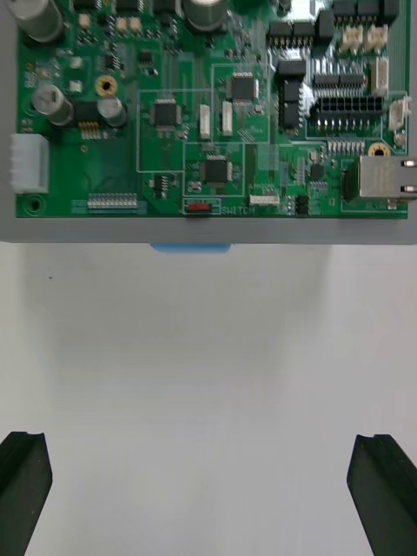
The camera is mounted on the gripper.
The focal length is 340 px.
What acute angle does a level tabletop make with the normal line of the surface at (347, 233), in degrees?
82°

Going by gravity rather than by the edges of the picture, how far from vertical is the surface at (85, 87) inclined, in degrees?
86°

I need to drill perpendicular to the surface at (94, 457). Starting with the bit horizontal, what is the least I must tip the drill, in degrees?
90°

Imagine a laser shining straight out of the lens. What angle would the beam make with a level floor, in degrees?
88°

